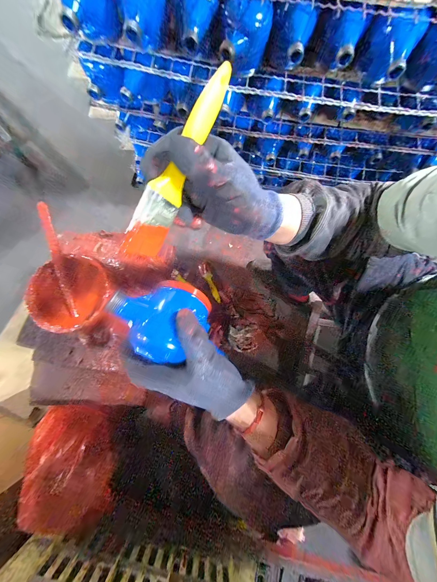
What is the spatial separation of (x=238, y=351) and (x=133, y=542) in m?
0.499

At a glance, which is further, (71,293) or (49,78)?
(49,78)

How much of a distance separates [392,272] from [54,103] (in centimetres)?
140.1

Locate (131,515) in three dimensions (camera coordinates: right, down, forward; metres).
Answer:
(-0.205, 0.532, 0.494)

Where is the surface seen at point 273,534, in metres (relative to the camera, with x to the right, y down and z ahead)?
(0.155, 0.678, 0.582)

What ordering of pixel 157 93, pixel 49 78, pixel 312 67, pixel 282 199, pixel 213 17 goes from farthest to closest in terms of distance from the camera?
pixel 49 78
pixel 157 93
pixel 312 67
pixel 213 17
pixel 282 199

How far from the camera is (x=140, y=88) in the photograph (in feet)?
1.469

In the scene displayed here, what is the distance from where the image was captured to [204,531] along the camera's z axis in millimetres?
534

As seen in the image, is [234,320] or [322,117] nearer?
[322,117]

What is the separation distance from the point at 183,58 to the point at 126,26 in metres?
0.108

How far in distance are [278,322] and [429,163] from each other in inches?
23.14

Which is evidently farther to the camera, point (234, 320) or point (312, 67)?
point (234, 320)

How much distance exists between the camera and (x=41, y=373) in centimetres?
43.3

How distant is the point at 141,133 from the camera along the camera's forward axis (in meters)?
0.565

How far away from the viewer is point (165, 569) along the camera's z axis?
42.9 centimetres

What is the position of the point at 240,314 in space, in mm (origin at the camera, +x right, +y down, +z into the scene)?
(80, 87, 758)

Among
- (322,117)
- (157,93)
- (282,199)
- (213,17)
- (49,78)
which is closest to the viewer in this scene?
(282,199)

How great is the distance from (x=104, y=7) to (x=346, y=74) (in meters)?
0.442

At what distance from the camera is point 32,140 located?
3.149 ft

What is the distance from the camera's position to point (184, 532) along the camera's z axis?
1.681ft

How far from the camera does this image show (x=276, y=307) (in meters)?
0.776

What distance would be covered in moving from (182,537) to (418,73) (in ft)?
3.582

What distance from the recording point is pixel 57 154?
97.5 centimetres
